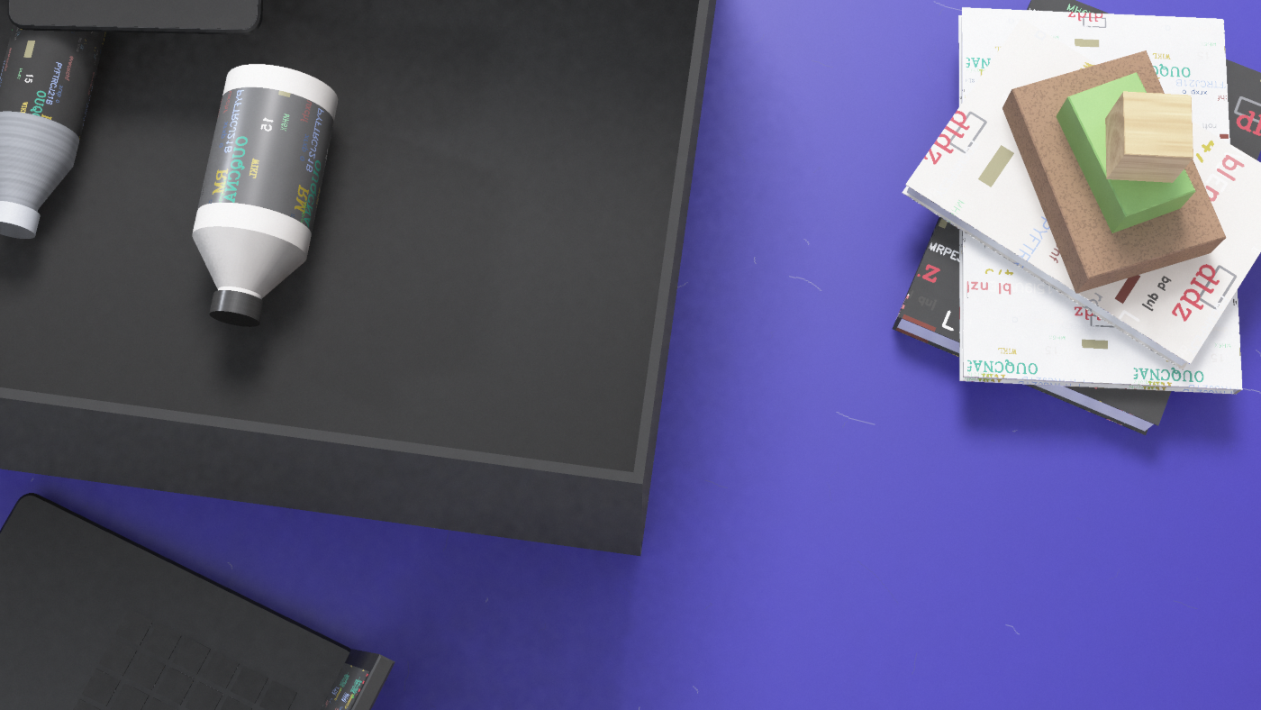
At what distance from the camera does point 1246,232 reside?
99.0cm

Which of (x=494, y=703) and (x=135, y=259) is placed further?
(x=135, y=259)

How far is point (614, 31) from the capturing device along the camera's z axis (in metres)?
1.080

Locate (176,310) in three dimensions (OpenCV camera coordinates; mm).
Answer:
(-280, -27, 1030)

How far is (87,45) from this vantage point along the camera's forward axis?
1037 mm

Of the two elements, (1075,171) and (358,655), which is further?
(1075,171)

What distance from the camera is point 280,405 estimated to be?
39.91 inches

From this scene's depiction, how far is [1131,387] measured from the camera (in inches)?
39.01

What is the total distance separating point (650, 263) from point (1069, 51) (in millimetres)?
287

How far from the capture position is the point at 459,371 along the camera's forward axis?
3.344 ft

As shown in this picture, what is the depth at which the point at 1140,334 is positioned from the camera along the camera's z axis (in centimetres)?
98.0

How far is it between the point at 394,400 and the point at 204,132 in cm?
21.7

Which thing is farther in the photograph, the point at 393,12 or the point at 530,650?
the point at 393,12

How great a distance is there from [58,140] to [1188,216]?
673 mm

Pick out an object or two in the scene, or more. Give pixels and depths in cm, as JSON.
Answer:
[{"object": "block", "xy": [1148, 137], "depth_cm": 90.5}]

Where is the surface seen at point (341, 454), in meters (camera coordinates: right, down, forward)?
(-0.140, 0.048, 0.812)

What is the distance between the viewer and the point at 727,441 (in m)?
1.010

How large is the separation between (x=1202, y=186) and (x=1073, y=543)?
222 mm
